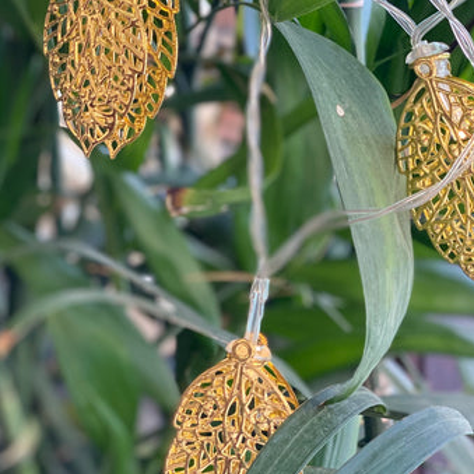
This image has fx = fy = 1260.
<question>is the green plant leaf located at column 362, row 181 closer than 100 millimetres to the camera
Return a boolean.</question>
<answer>False</answer>
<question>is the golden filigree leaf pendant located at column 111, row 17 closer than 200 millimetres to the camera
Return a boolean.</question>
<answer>False</answer>
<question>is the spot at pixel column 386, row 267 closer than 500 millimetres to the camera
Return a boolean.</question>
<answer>True</answer>
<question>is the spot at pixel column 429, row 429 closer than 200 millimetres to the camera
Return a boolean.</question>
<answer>False</answer>
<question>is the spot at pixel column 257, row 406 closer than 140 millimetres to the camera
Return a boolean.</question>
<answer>False</answer>
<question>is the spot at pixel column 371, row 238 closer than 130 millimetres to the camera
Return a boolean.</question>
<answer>False</answer>
